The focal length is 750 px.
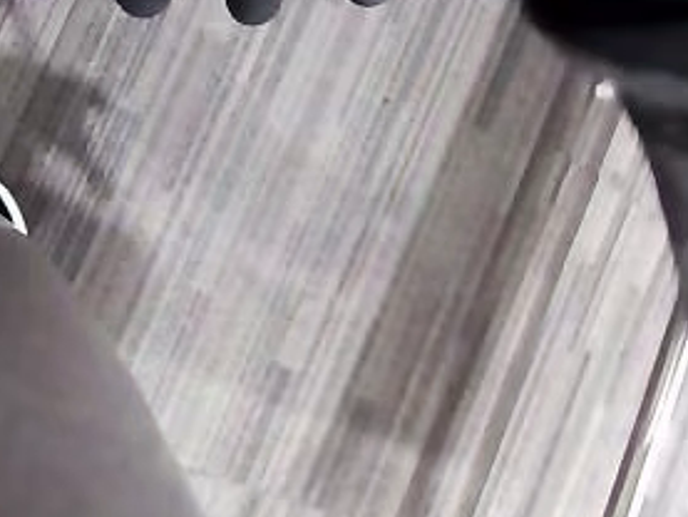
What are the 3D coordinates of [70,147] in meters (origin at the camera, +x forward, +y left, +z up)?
(0.605, 0.227, 0.092)

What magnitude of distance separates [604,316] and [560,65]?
31.5 cm

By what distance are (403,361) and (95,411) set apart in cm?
73.9

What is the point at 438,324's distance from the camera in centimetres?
85.6

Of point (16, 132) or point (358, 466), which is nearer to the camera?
point (16, 132)

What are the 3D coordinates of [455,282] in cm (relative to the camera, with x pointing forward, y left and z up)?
(85.9, -11.9, -2.3)

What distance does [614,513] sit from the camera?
833mm

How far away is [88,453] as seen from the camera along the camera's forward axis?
103 mm

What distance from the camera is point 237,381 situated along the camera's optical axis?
733 millimetres

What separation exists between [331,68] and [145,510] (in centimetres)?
66.1

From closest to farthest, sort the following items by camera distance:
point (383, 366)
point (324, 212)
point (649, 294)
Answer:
point (324, 212), point (383, 366), point (649, 294)

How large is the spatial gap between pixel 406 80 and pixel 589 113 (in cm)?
26.6

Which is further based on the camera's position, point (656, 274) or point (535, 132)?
point (656, 274)

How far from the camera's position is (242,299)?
0.719 m

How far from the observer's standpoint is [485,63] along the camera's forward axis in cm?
82.9

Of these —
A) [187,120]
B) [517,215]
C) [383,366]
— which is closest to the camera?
[187,120]

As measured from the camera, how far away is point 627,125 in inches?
37.95

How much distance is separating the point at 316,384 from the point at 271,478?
101mm

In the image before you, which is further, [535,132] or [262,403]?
[535,132]

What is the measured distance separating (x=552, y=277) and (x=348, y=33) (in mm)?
391

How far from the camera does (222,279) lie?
2.313 feet

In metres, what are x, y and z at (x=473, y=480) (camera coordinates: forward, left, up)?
(0.925, -0.142, -0.248)

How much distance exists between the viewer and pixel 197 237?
0.682m
